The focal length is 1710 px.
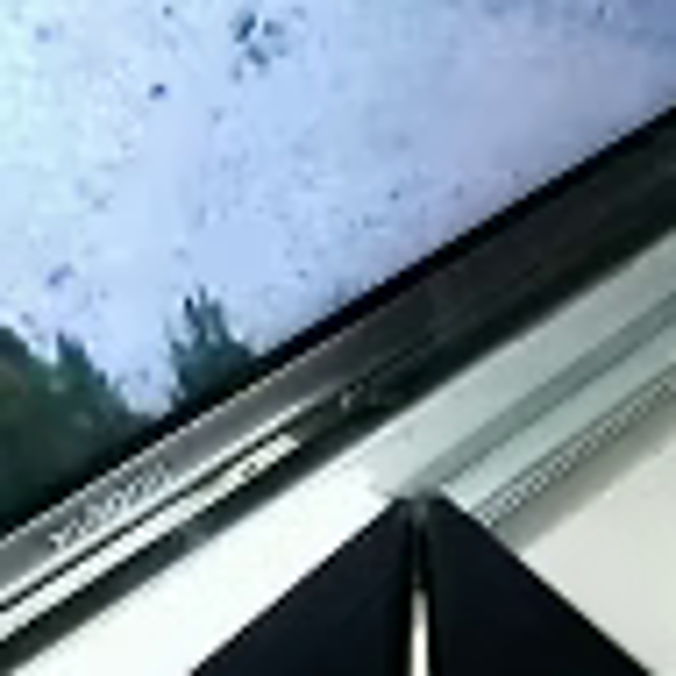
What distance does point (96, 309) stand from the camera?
32.6 cm

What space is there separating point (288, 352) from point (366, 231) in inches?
1.19

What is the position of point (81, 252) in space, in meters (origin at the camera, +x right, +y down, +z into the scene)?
(-0.048, -0.016, 0.322)

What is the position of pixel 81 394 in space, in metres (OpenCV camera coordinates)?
(-0.049, 0.011, 0.328)

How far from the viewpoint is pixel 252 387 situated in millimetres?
349

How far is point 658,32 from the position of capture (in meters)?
0.391

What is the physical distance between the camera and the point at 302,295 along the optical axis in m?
0.351

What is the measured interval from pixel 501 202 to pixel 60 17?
0.364ft

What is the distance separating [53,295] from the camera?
1.053 feet

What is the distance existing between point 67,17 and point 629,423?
17.2 cm

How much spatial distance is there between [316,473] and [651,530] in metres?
0.100

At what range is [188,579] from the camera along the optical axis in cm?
35.1

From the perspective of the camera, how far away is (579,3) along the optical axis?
376mm

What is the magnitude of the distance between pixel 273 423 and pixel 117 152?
0.220ft

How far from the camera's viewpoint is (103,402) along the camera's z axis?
331 mm

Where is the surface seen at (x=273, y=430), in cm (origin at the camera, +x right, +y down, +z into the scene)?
(-1.3, 1.9, 35.4)

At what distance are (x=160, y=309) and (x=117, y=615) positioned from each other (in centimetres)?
6.2

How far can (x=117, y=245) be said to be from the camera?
326 millimetres
